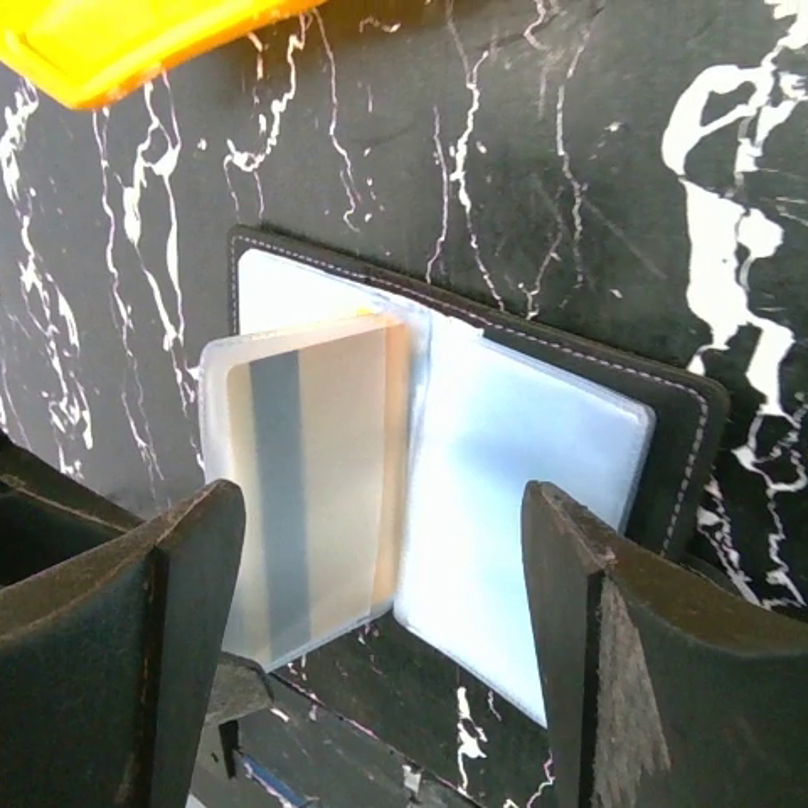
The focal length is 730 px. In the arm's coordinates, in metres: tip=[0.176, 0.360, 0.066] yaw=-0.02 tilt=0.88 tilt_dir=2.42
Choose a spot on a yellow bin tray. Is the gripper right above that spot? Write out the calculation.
Yellow bin tray: at (90, 49)
Spot straight below the gripper: (496, 440)
Error right in the picture ≈ -0.118 m
Error up in the picture ≈ 0.093 m
Picture right, in the arm's axes = (cos(yaw), sin(yaw)) = (cos(-0.02), sin(-0.02)) = (1.000, -0.020)
Picture up, in the arm's axes = (-sin(yaw), cos(yaw)) = (0.020, 1.000)
Move = error right · picture right + error up · picture up = -0.118 · (1.000, -0.020) + 0.093 · (0.020, 1.000) = (-0.116, 0.095) m
Goal = tip + move = (0.176, 0.360) + (-0.116, 0.095) = (0.060, 0.455) m
Length of the move = √((-0.116)² + 0.095²) = 0.150 m
Lined up (within 0.02 m)? 0.150 ≥ 0.02, so no
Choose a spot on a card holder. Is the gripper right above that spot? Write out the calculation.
Card holder: at (536, 404)
Spot straight below the gripper: (496, 440)
Error right in the picture ≈ 0.011 m
Error up in the picture ≈ 0.012 m
Picture right, in the arm's axes = (cos(yaw), sin(yaw)) = (cos(-0.02), sin(-0.02)) = (1.000, -0.020)
Picture up, in the arm's axes = (-sin(yaw), cos(yaw)) = (0.020, 1.000)
Move = error right · picture right + error up · picture up = 0.011 · (1.000, -0.020) + 0.012 · (0.020, 1.000) = (0.011, 0.012) m
Goal = tip + move = (0.176, 0.360) + (0.011, 0.012) = (0.187, 0.372) m
Length of the move = √(0.011² + 0.012²) = 0.016 m
Lined up (within 0.02 m)? 0.016 < 0.02, so yes
